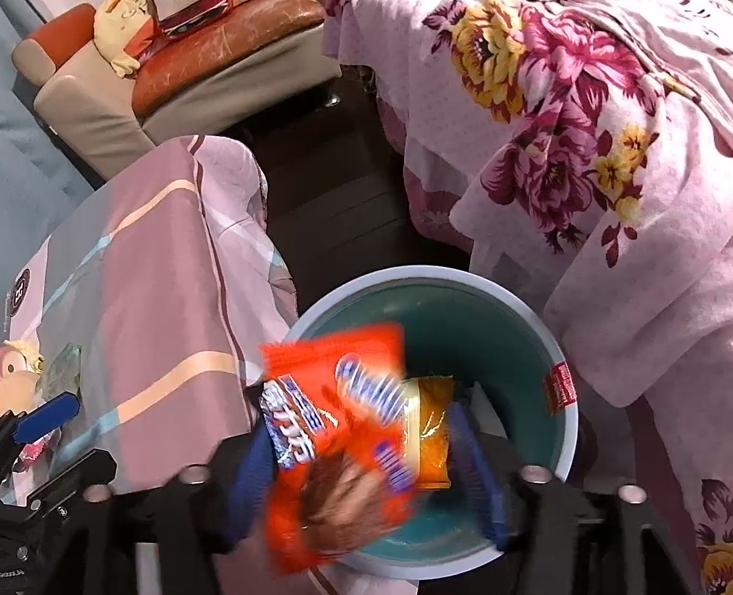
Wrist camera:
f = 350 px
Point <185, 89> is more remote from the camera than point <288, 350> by 0.678 meters.
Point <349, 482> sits 0.105 meters from the camera.
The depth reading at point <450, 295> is 0.276 meters.
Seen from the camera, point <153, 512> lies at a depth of 0.060 meters.
